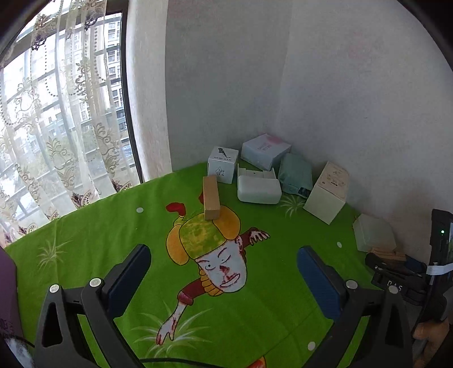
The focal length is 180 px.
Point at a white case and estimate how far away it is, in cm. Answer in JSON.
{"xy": [259, 190], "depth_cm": 23.3}
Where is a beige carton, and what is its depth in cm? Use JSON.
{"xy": [328, 192], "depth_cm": 20.1}
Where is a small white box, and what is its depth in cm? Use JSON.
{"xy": [222, 164], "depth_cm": 25.0}
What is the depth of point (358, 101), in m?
0.185
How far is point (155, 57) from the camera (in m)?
0.181
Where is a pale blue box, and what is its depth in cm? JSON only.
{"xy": [265, 150], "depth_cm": 29.3}
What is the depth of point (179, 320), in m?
0.128
